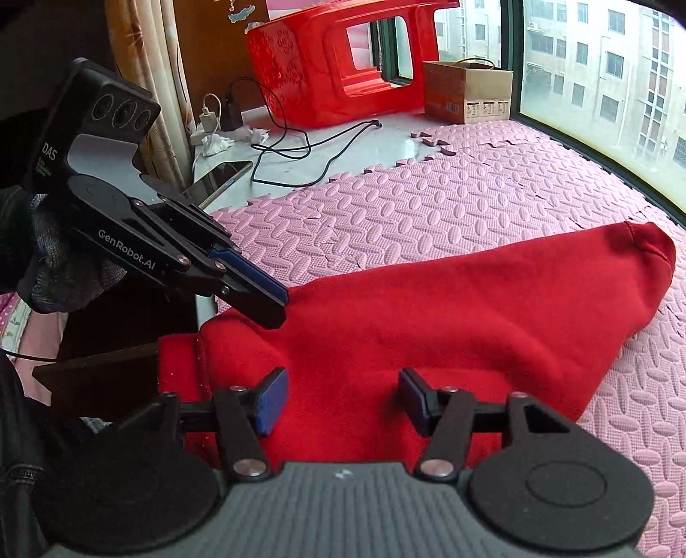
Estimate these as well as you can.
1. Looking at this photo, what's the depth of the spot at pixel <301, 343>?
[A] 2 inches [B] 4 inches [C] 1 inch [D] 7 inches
[D] 7 inches
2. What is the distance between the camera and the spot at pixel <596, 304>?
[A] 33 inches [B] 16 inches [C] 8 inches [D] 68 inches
[C] 8 inches
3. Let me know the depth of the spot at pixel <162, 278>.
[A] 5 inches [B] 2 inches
[A] 5 inches
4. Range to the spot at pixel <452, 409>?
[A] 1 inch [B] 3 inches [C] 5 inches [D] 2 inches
[B] 3 inches
